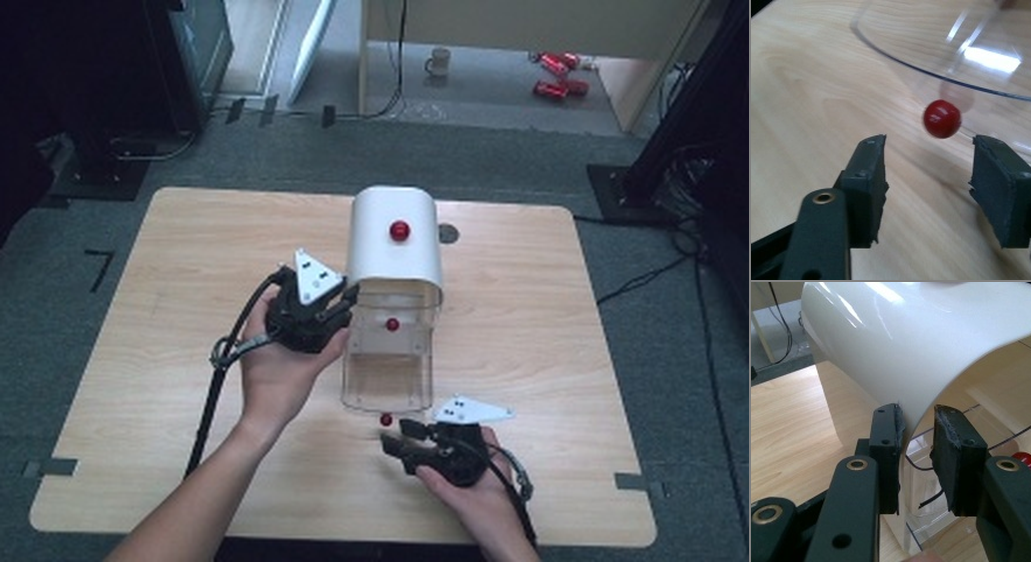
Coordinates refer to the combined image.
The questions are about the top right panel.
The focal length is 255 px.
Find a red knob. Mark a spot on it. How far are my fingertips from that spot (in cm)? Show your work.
Where the fingertips would meet: pixel (929, 154), depth ~ 11.2 cm
Red knob: pixel (941, 118), depth ~ 10.2 cm
Forward = object depth - fingertip depth = 10.2 - 11.2 = -1.0 cm
Right of the fingertips ~ 0.4 cm
Down from the fingertips ~ -1.5 cm
Total distance = sqrt(forward**2 + right**2 + down**2) = sqrt((-1.0)**2 + 0.4**2 + (-1.5)**2) = 1.8 cm
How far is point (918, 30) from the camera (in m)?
0.213
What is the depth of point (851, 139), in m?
0.170
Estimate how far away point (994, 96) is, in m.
0.147
